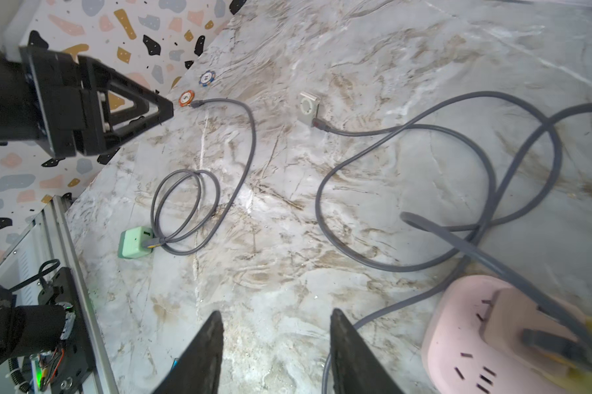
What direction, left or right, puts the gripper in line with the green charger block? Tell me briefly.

Left, judging by the image.

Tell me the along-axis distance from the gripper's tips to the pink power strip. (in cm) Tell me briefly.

3.3cm.

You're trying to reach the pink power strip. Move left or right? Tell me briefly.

For the pink power strip, it's right.

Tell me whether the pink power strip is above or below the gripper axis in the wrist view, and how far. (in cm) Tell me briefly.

Moving 9.3cm down aligns it.

